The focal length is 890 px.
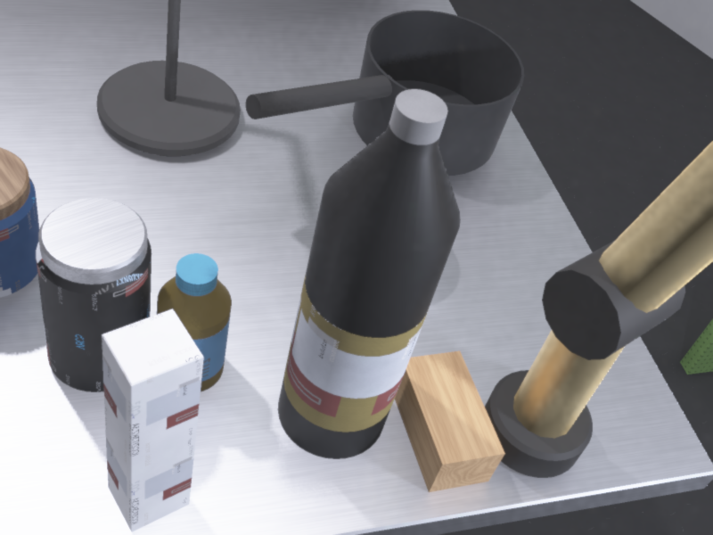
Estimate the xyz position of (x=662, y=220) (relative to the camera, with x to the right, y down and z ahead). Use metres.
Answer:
(0.182, -0.028, 0.530)

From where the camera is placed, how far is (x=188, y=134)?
89.1 centimetres

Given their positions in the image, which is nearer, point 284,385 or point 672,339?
point 284,385

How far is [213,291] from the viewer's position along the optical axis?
0.650m

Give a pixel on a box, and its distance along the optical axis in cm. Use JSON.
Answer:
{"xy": [151, 415], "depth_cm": 52.8}

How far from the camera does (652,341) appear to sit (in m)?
2.144

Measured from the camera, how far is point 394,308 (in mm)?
562

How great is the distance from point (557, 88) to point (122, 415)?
2.492 meters

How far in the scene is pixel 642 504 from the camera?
182.9cm

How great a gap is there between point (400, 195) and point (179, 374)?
164mm

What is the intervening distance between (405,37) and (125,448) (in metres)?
0.613

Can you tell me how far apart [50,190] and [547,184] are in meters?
0.515

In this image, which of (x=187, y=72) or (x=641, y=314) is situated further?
(x=187, y=72)

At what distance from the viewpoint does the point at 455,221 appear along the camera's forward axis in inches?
21.51

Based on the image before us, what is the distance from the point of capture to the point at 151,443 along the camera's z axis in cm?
55.1

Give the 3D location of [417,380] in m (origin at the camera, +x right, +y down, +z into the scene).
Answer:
(0.048, 0.090, 0.706)

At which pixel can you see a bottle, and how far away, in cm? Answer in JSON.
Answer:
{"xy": [200, 310], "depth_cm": 64.7}

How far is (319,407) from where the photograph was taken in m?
0.647

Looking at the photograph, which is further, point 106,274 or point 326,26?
point 326,26

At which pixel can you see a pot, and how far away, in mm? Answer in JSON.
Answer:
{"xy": [430, 65], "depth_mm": 1036}
